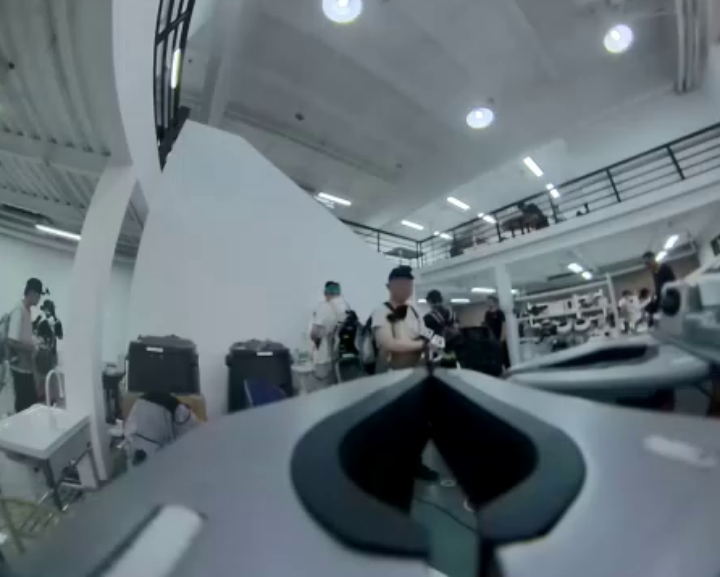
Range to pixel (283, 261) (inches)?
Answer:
121 in
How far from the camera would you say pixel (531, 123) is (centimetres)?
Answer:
378 cm
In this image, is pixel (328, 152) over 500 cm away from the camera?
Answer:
yep
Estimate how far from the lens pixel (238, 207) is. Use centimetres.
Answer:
280 cm
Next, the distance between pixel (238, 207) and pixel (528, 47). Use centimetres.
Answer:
537 cm
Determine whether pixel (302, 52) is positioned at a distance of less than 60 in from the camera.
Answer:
nope
